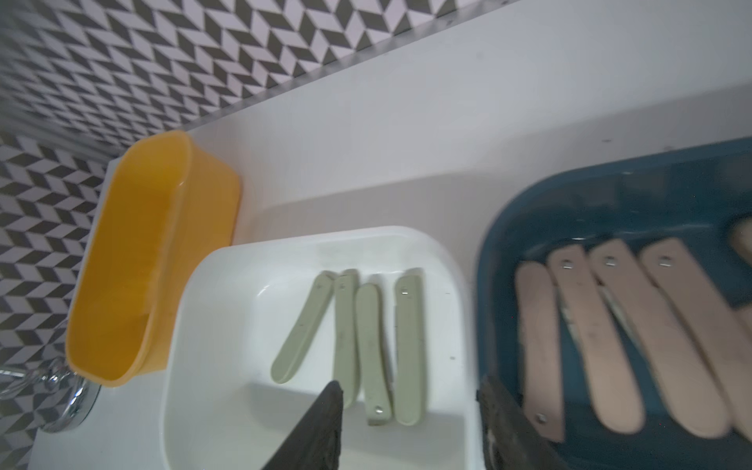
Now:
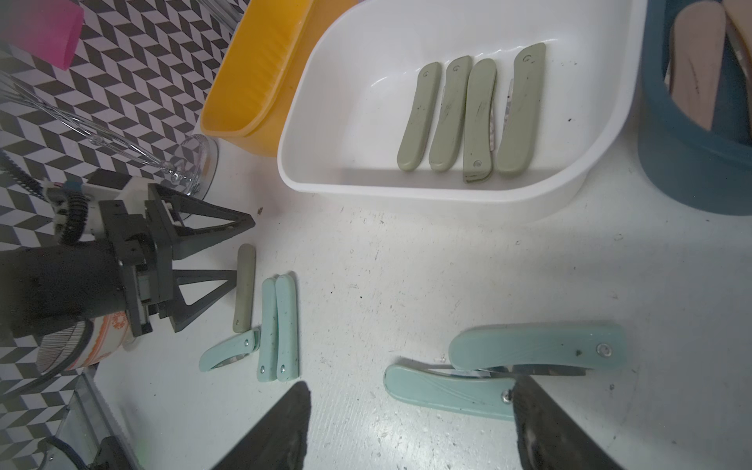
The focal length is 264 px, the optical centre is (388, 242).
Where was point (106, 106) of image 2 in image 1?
out of view
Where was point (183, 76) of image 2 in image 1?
[48, 236]
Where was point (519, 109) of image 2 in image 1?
[406, 348]
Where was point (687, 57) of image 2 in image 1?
[531, 322]
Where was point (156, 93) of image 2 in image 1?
[11, 268]
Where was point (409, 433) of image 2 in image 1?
out of view
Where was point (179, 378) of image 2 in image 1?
out of view
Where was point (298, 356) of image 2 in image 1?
out of view
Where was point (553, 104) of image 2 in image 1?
[435, 343]
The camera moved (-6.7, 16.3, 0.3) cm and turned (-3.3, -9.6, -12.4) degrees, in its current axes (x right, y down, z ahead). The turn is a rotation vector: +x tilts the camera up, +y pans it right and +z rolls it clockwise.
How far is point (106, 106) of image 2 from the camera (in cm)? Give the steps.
Same point in image 1: out of view, so can't triangulate
Depth ≈ 47.0 cm
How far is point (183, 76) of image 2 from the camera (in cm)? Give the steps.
Same point in image 1: (48, 236)
Lens distortion: small, but non-square pixels can throw off triangulation
Depth ≈ 54.9 cm
